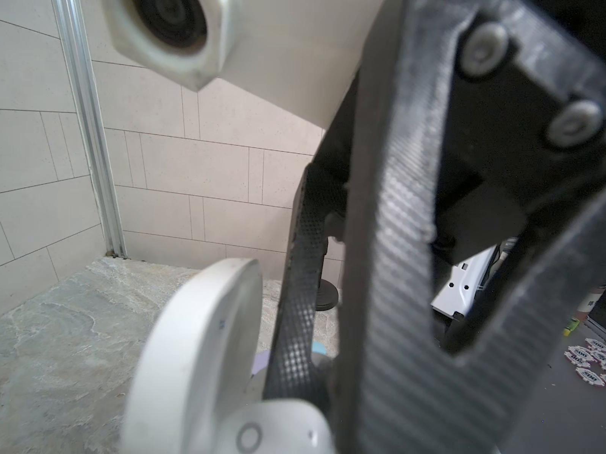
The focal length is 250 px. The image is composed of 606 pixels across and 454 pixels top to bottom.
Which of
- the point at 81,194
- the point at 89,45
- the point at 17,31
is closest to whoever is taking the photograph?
the point at 17,31

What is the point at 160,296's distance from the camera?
57.5 cm

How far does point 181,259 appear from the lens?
76.3 cm

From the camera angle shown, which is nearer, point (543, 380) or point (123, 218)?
point (543, 380)

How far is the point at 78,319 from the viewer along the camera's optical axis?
496 mm

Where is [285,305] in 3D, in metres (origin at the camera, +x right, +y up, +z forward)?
(-0.005, -0.020, 0.069)

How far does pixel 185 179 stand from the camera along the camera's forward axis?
0.682 meters

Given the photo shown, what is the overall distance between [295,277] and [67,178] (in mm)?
767

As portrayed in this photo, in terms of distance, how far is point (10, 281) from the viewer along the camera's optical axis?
1.696ft

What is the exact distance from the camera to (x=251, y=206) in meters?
0.691

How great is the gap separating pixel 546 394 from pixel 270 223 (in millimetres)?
659

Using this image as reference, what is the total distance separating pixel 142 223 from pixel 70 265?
17.9 centimetres

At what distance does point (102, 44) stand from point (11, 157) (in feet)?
0.941

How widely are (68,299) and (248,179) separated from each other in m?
0.448

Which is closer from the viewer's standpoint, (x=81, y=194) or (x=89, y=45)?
(x=89, y=45)

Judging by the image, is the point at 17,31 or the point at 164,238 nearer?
the point at 17,31

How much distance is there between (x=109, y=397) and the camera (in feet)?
1.195

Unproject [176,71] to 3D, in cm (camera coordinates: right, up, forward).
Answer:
(-3.9, 4.5, 8.3)

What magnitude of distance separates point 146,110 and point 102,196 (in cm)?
24.7

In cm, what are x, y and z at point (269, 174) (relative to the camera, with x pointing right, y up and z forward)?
(-8.6, 12.1, 65.8)

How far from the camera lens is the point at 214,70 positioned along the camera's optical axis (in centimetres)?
8.1

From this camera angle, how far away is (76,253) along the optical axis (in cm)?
64.7

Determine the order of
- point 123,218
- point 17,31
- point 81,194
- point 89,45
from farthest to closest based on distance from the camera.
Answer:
1. point 123,218
2. point 81,194
3. point 89,45
4. point 17,31
